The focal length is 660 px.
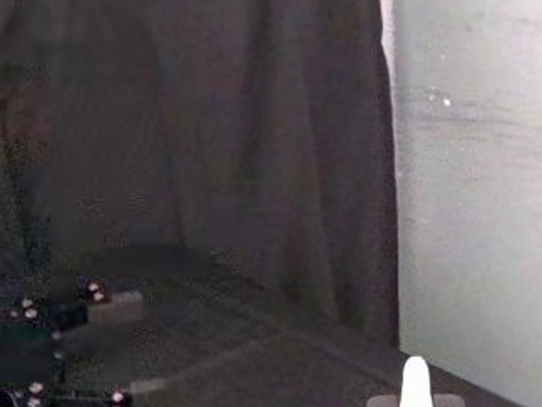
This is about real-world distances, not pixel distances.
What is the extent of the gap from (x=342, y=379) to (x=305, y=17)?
1.639 feet

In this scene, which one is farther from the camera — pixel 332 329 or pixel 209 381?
pixel 332 329

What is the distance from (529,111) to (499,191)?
0.379 feet

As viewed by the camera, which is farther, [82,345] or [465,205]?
[465,205]

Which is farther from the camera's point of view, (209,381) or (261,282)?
(261,282)

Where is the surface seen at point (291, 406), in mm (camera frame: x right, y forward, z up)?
(18, 535, -161)

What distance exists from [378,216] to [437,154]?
4.78 inches

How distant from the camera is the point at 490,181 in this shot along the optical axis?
0.824 m

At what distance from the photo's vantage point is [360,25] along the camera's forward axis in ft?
2.871

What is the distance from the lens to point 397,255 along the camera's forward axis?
3.132ft

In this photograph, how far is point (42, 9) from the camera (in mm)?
778

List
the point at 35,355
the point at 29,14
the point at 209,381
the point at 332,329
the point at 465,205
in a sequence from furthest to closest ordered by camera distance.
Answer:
the point at 465,205 → the point at 29,14 → the point at 332,329 → the point at 209,381 → the point at 35,355

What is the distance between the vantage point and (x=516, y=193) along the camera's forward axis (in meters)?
0.797

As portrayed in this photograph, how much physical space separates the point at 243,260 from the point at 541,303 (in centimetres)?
41.2

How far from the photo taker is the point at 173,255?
889 mm

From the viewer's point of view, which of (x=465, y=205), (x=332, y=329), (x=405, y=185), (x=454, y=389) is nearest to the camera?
(x=454, y=389)

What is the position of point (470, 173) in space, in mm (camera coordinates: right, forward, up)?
(265, 848, 40)

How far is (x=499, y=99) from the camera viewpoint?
30.95 inches

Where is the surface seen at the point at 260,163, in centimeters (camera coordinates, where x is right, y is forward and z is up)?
(-1.3, 92.2, 5.6)

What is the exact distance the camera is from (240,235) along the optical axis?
949mm

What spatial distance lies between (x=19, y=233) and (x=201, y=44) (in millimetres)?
319

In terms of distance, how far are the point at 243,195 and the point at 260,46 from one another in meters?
0.206

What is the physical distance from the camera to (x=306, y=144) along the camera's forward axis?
0.921 meters
